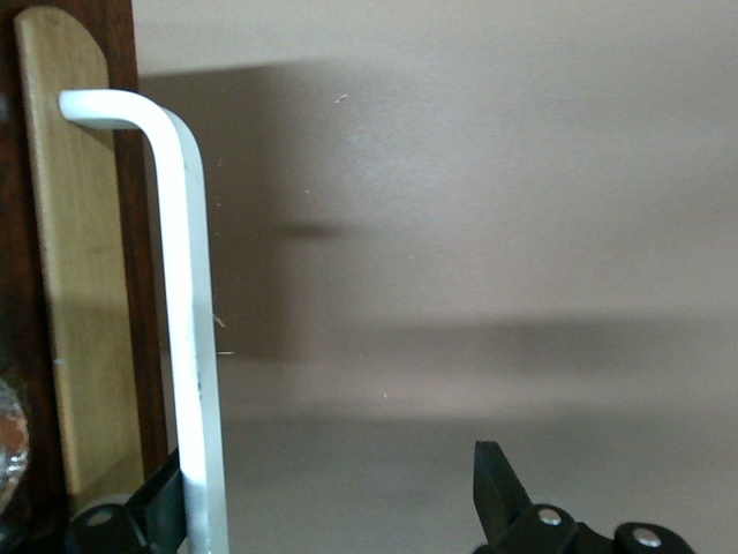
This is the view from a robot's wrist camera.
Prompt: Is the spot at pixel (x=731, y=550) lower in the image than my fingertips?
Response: Yes.

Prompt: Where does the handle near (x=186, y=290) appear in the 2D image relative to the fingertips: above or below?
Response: The handle near (x=186, y=290) appears above the fingertips in the 2D image.

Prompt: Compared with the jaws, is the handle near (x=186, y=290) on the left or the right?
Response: Hmm, left.

